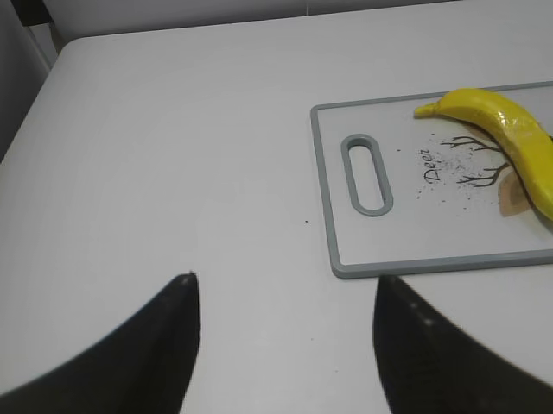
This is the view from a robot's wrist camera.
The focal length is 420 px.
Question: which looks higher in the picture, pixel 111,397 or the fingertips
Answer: the fingertips

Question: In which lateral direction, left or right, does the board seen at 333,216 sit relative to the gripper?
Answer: right

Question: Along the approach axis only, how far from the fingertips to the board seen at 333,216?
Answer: 0.273m

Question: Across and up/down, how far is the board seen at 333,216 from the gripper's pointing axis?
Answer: right: 0.048m, then down: 0.090m

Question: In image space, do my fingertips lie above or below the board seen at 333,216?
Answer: below

